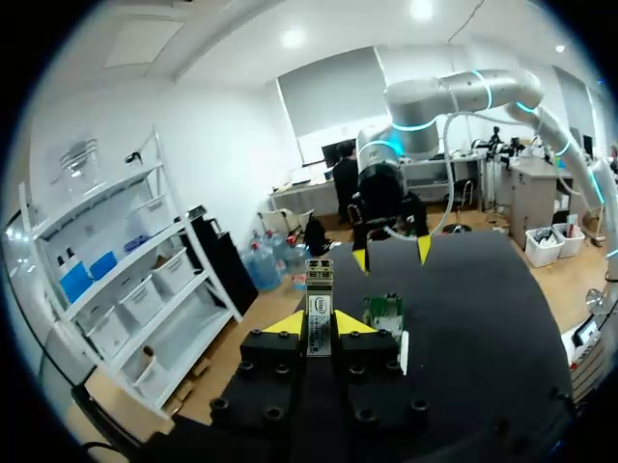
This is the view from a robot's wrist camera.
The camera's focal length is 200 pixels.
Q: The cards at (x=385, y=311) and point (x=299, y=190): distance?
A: Estimated: 248.7 centimeters.
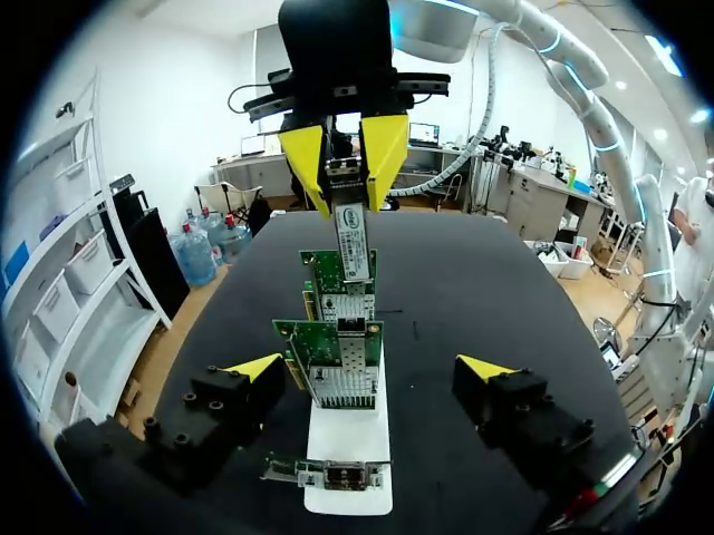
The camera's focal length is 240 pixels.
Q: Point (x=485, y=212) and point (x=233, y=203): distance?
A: Estimated: 250.9 centimeters.
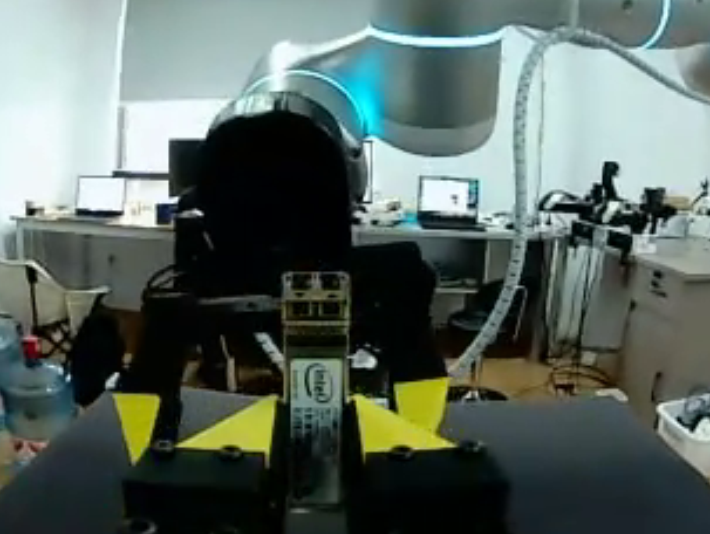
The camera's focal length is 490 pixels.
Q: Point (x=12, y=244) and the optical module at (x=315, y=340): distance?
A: Estimated: 280.1 centimeters.
